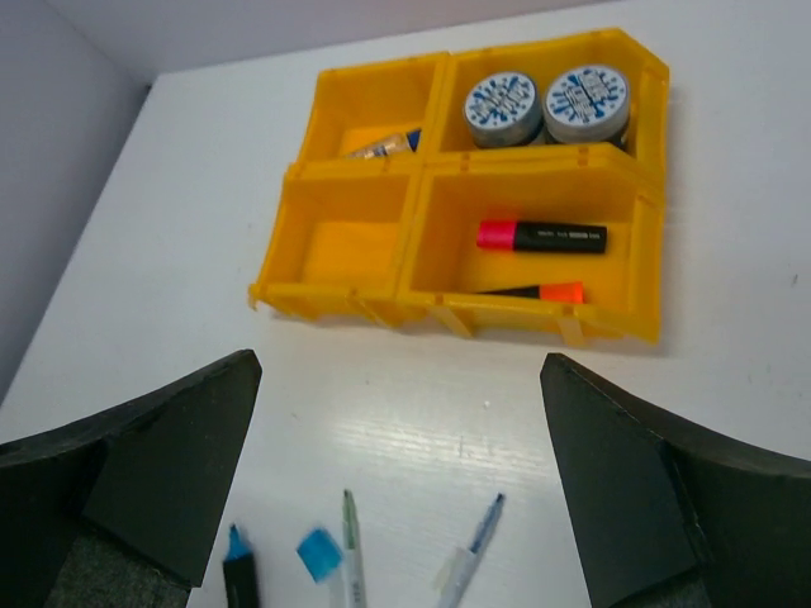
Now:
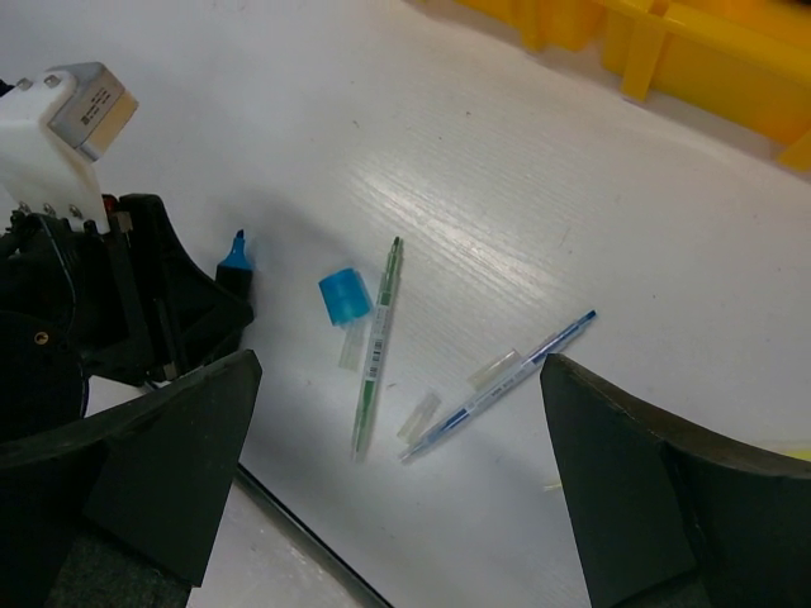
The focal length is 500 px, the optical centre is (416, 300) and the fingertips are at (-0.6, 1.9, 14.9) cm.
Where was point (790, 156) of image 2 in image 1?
[568, 341]
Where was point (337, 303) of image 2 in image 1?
[315, 561]
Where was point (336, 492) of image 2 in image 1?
out of view
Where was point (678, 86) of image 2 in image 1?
[491, 321]
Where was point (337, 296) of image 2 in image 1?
[314, 555]
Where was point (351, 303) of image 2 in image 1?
[326, 557]
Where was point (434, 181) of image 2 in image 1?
[359, 438]
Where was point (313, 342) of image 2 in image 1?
[307, 604]
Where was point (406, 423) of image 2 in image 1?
out of view
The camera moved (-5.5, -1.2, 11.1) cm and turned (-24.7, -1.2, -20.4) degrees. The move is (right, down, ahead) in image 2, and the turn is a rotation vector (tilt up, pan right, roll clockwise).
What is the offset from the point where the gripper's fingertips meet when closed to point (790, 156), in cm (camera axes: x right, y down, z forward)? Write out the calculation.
Same point in image 1: (568, 341)
Lens distortion: small
Without the rotation = (568, 341) rotated by (24.7, 1.2, 20.4) degrees = (600, 179)
Shift in x = 600 - 790 = -190 px
Pixels from centre = 600 - 416 = 184 px
Depth = (focal length · move right - pixels from centre · move ahead) / shift = (500 · (-5.5) - 184 · 11.1) / (-190) = (-2750 - 2042.4) / (-190) = -4792.4 / (-190) = 25.2 cm
Right of the camera ≈ 19.1 cm
Down from the camera ≈ -7.4 cm
From the fingertips = (right, down, depth) - fingertips = (19.1, -7.4, 25.2) - (-0.6, 1.9, 14.9) = (19.7, -9.3, 10.3) cm
Would the fingertips close on that exact spot? no
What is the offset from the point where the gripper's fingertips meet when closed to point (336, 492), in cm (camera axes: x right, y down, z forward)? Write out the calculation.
Same point in image 1: out of view, so can't triangulate
Depth ≈ 31.8 cm
Right of the camera = (x - centre x) · depth / focal length = (336 - 416) · 31.8 / 500 = -5.1 cm
Down from the camera = (y - centre y) · depth / focal length = (492 - 300) · 31.8 / 500 = 12.2 cm
From the fingertips = (right, down, depth) - fingertips = (-5.1, 12.2, 31.8) - (-0.6, 1.9, 14.9) = (-4.5, 10.3, 16.9) cm
Would the fingertips close on that exact spot? no
